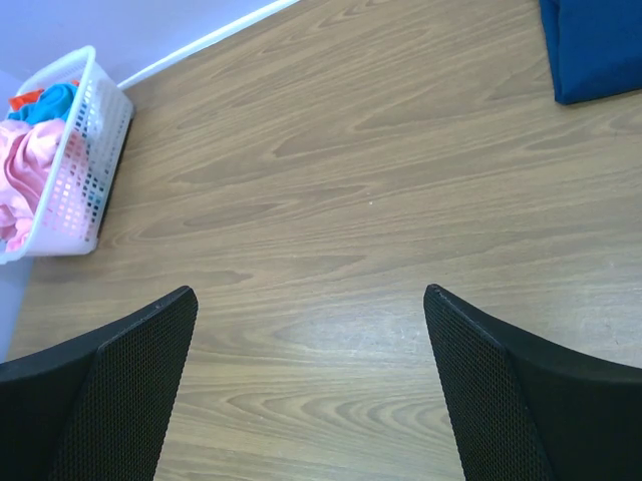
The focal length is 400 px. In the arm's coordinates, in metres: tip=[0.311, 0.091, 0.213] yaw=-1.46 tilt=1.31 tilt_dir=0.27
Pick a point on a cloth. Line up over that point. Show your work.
Cloth: pixel (594, 35)
Spot straight below the gripper: (446, 350)
Offset right in the image ≈ 0.148 m
Offset up in the image ≈ 0.213 m
Image right, in the arm's axes = (cos(yaw), sin(yaw)) = (cos(-1.46), sin(-1.46)) = (0.111, -0.994)
Image up, in the arm's axes = (-sin(yaw), cos(yaw)) = (0.994, 0.111)
Move = offset right · image right + offset up · image up = 0.148 · (0.111, -0.994) + 0.213 · (0.994, 0.111) = (0.228, -0.123) m
New position = tip + move = (0.311, 0.091) + (0.228, -0.123) = (0.539, -0.032) m
Length of the move = √(0.228² + (-0.123)²) = 0.259 m
Already lined up (within 0.02 m)? 0.259 ≥ 0.02, so no
